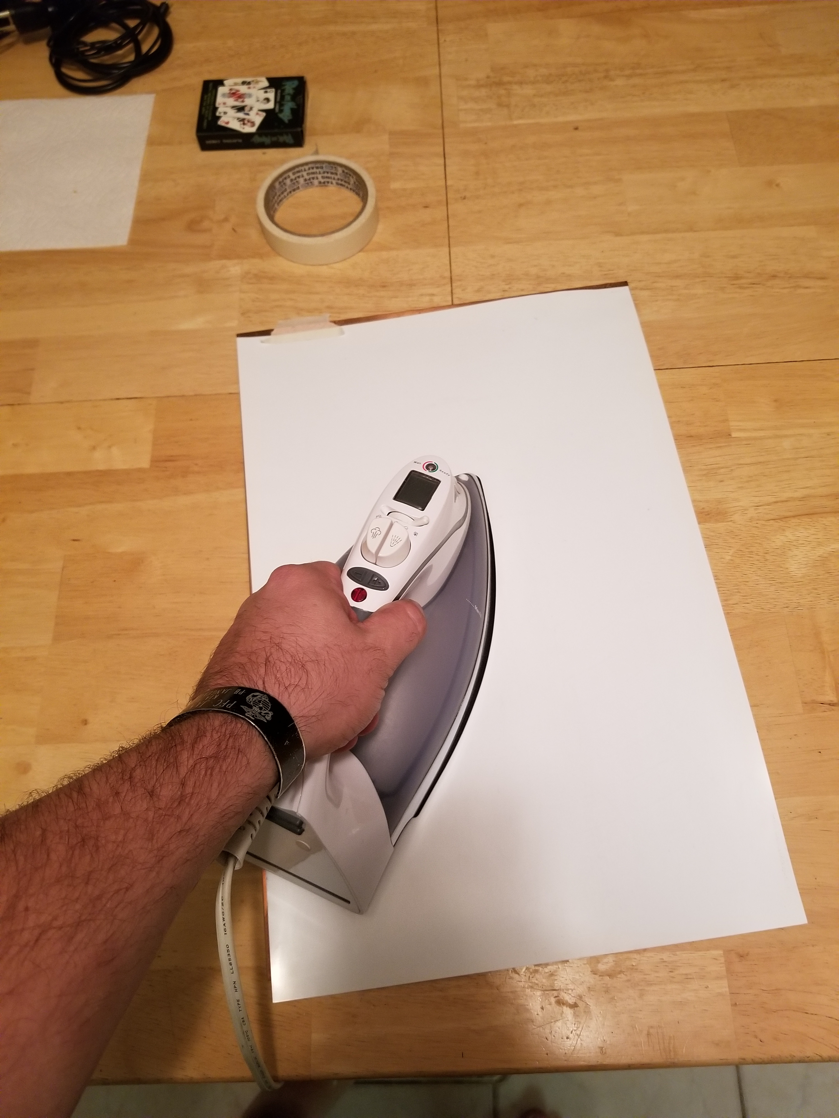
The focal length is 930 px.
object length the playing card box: 89 millimeters
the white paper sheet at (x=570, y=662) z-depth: 574 millimeters
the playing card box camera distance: 772 millimeters
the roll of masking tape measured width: 93 millimeters
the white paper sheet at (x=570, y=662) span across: 324 millimeters
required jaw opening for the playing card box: 58 millimeters
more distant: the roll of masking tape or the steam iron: the roll of masking tape
